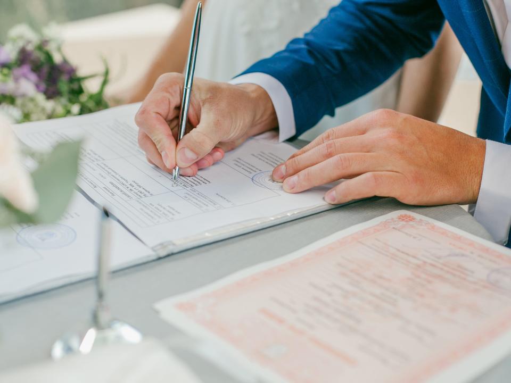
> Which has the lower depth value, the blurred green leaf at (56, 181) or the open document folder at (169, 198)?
Looks like the blurred green leaf.
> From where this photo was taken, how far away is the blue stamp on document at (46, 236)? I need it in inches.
Roughly 25.2 in from the viewpoint.
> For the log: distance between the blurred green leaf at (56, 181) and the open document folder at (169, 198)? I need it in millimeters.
Looks like 219 mm.
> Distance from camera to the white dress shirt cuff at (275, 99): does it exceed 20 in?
yes
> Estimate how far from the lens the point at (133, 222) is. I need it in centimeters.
Approximately 66.7 cm.
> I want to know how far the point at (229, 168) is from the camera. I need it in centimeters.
78.1 cm, roughly.
